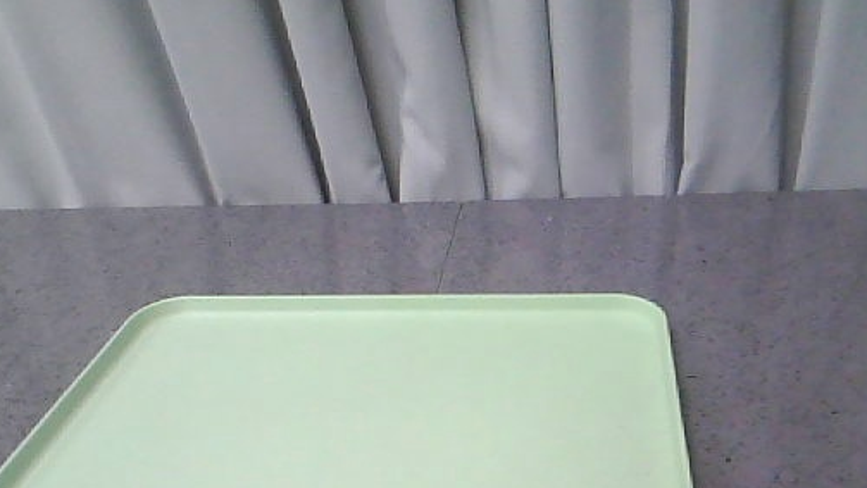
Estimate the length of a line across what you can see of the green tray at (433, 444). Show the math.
Physical size ≈ 37.8 cm
Opposite edges: (19, 447), (685, 447)
Size in pixels = 685 − 19 = 666 px
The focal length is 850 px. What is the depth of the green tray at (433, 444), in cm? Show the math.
Depth = focal length × physical size ÷ size in pixels = 850 × 37.8 ÷ 666 = 48.2 cm
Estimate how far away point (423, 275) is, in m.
0.665
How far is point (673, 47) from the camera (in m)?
0.712
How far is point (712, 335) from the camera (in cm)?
56.6
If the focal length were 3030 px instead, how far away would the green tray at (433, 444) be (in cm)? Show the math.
Depth = focal length × physical size ÷ size in pixels = 3030 × 37.8 ÷ 666 = 172.0 cm
